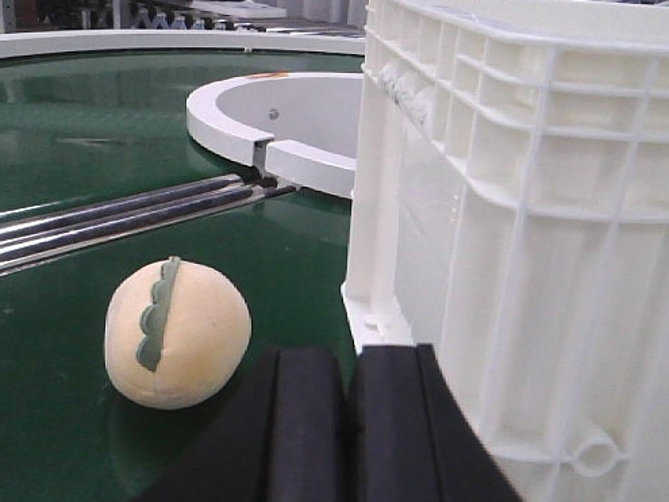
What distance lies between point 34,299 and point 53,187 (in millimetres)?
239

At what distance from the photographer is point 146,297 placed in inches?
13.85

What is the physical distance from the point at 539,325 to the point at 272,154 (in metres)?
0.525

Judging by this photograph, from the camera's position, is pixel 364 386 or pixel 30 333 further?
pixel 30 333

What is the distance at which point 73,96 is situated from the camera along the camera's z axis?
40.72 inches

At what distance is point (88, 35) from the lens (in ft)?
4.631

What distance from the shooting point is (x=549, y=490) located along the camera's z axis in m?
0.254

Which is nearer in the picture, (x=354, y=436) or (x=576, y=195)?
(x=354, y=436)

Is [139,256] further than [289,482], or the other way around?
[139,256]

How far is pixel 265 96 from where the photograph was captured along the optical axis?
3.621ft

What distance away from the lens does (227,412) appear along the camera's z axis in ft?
0.306

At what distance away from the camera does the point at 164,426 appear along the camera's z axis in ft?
1.192

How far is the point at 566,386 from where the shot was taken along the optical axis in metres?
0.240

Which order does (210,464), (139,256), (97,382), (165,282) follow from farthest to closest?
1. (139,256)
2. (97,382)
3. (165,282)
4. (210,464)

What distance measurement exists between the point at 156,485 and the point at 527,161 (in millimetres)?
161

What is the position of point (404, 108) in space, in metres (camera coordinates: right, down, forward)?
(0.035, -0.072, 0.334)

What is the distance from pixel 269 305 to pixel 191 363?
0.147 m

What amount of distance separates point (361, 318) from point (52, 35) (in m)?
1.172

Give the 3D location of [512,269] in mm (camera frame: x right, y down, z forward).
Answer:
(59, 6, 222)

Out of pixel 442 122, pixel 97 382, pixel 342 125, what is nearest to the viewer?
pixel 442 122

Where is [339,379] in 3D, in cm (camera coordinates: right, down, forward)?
(0.1, 2.0, 10.3)

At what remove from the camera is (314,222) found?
0.642 m

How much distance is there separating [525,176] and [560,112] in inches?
0.89
